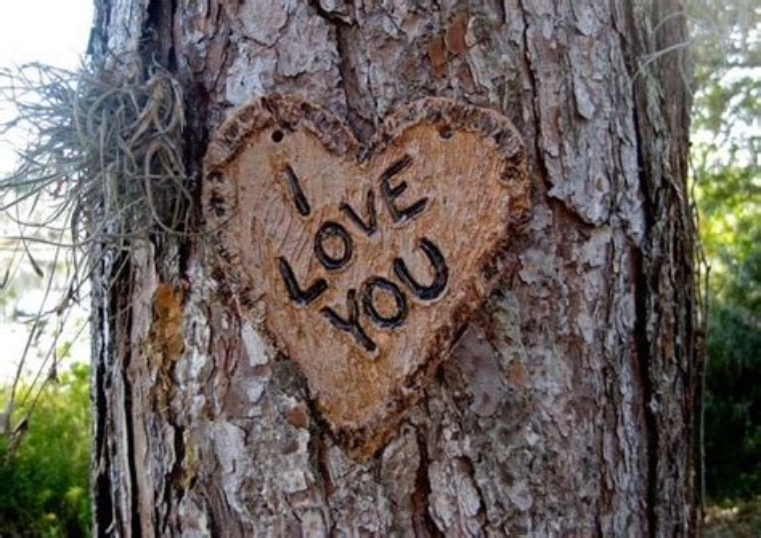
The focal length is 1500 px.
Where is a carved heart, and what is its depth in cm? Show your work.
Location: (362, 243)
Endpoints: (355, 455), (394, 114)
Span in pixels = √((394 − 355)² + (455 − 114)²) = 343 px
Physical span ≈ 22.5 cm
Distance from the camera = focal length × physical span ÷ span in pixels = 1500 × 22.5 ÷ 343 = 98.4 cm
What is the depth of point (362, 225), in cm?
98.9
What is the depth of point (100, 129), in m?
1.006
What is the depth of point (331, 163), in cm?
99.5
